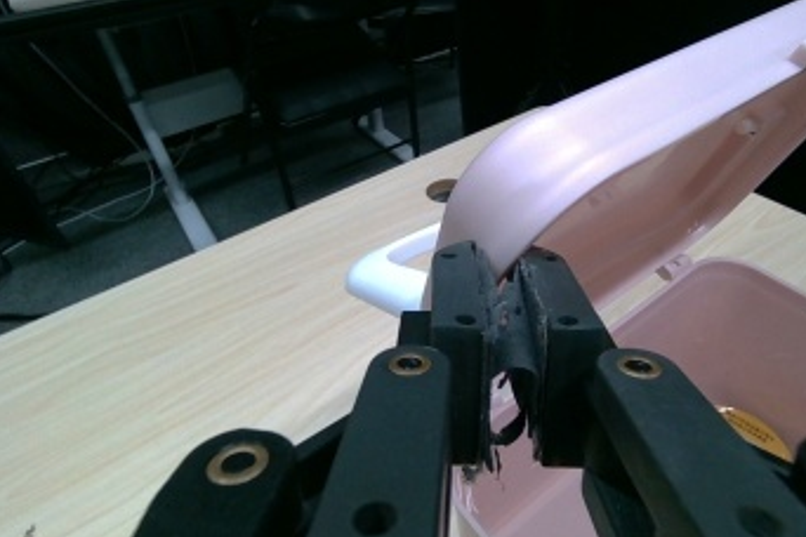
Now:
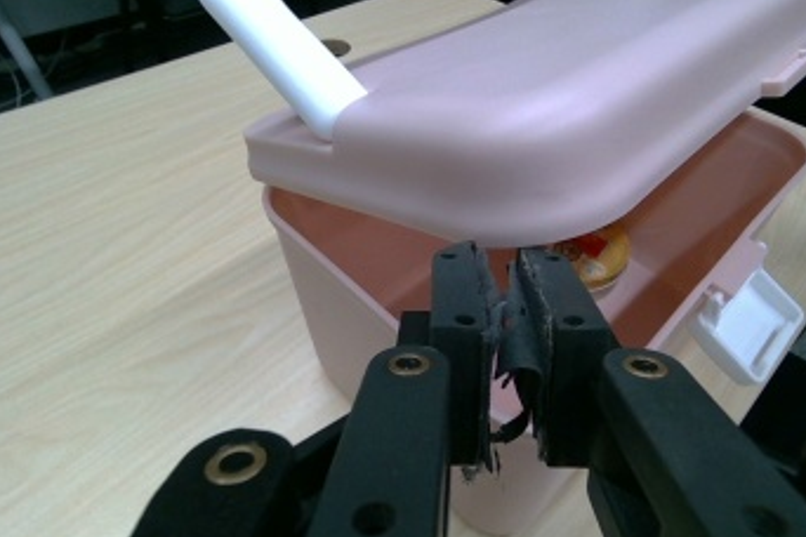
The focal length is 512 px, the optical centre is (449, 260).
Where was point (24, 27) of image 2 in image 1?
[164, 129]
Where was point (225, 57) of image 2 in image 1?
[351, 201]
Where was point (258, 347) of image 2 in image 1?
out of view
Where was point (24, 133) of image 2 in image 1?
[183, 287]
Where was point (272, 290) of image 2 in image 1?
hidden
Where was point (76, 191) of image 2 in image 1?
[228, 357]
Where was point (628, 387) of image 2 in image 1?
on the gripper
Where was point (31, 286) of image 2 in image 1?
hidden
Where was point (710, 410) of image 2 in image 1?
on the gripper
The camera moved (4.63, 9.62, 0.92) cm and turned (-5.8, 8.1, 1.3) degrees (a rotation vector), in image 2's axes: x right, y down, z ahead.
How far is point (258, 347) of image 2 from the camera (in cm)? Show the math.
Same point in image 1: out of view, so can't triangulate
Depth by eye ≈ 30.0 cm
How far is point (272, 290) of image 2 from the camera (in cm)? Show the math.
Same point in image 1: hidden, so can't triangulate
Depth by eye ≈ 32.9 cm
